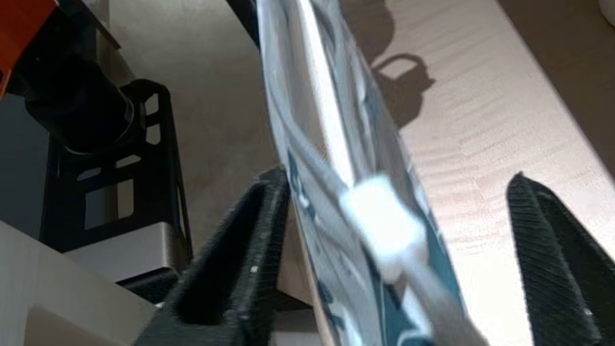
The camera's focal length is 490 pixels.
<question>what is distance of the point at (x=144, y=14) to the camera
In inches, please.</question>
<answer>The camera is 83.2 inches from the point at (x=144, y=14).</answer>
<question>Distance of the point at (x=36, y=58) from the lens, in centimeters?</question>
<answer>Approximately 48.7 centimeters.</answer>
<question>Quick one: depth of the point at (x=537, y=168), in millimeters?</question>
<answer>Somewhere near 310 millimeters.</answer>
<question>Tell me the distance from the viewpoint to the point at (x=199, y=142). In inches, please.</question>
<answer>The camera is 59.7 inches from the point at (x=199, y=142).</answer>
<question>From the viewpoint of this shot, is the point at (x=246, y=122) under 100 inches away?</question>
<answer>Yes.</answer>
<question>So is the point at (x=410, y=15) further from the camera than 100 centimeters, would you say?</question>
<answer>No.</answer>
